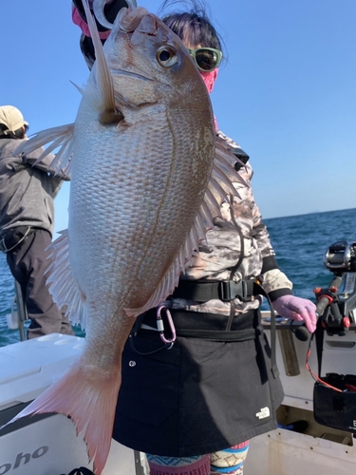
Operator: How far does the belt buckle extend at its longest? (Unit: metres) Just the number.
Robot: 0.08
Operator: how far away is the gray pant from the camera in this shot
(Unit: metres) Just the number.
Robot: 2.99
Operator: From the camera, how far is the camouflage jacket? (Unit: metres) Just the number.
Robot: 1.68
